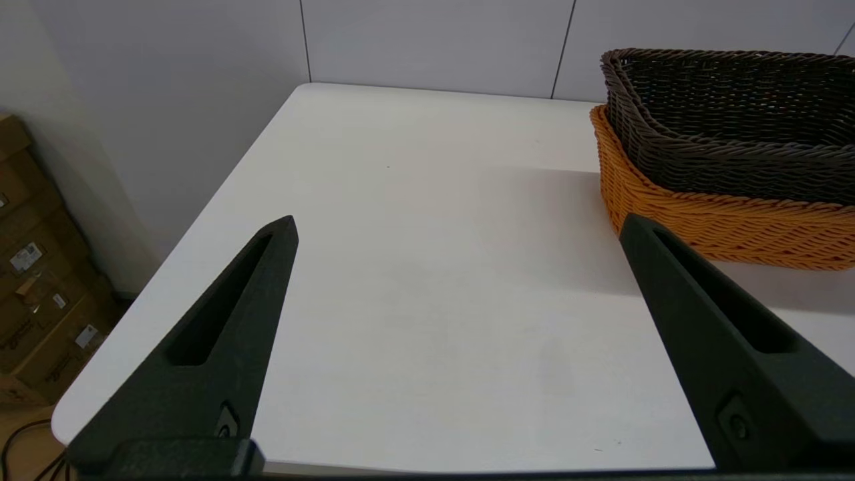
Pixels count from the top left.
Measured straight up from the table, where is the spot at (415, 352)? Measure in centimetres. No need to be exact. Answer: 0
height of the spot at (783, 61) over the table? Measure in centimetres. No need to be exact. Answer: 15
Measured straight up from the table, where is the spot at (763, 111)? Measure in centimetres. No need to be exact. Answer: 10
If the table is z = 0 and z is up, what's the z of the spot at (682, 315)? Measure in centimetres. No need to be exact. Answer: 20
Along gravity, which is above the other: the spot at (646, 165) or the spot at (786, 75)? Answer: spot at (786, 75)
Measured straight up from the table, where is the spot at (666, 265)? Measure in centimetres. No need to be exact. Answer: 21
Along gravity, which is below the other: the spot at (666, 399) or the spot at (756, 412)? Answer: spot at (666, 399)
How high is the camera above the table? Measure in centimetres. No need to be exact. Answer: 27
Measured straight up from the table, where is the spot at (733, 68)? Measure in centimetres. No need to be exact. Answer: 14
